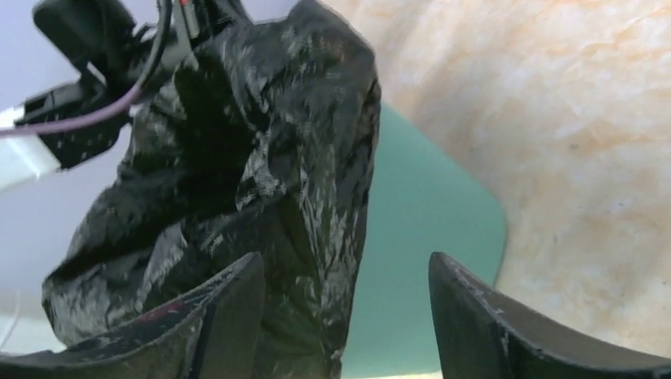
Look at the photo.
[INFO] the point at (565, 209) depth (from camera): 356 mm
[INFO] camera-to-point at (570, 110) distance: 381 mm
[INFO] the point at (587, 371) → the point at (572, 322) length: 326 mm
[INFO] distance camera to the point at (554, 316): 335 mm
[INFO] larger camera distance the point at (132, 330) or the point at (629, 235): the point at (629, 235)
